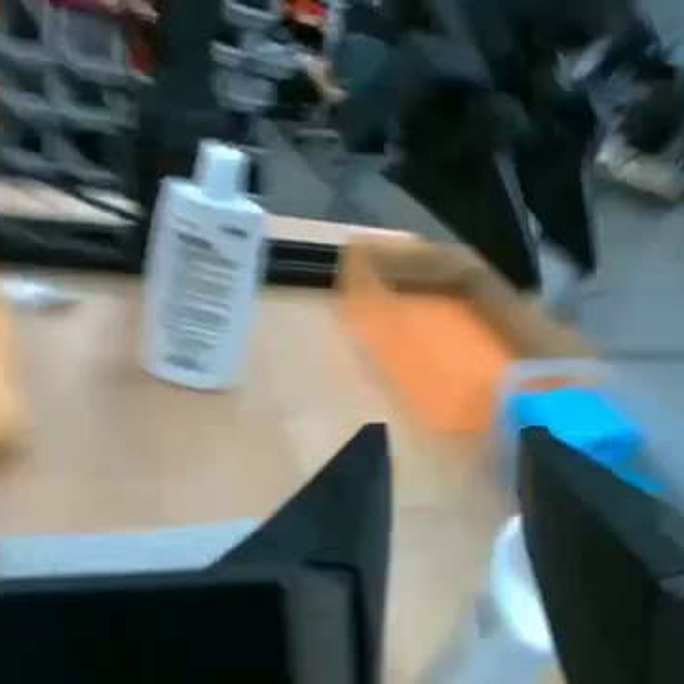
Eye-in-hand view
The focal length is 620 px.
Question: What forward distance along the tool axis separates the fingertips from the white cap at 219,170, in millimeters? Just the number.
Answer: 314

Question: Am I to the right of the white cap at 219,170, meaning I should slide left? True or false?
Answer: True.

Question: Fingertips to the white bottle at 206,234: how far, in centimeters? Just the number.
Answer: 34.3

